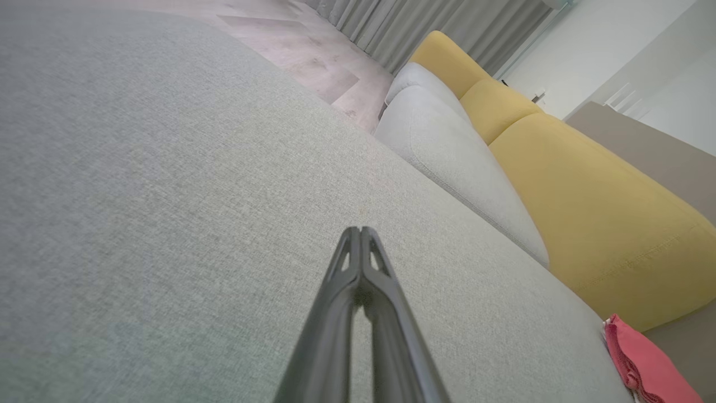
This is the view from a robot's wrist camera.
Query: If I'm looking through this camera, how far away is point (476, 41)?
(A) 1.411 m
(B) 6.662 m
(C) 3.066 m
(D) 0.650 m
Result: (C) 3.066 m
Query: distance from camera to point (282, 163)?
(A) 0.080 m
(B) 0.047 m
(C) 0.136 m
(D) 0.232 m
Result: (D) 0.232 m
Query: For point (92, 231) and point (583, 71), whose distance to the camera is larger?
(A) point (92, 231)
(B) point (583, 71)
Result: (B) point (583, 71)
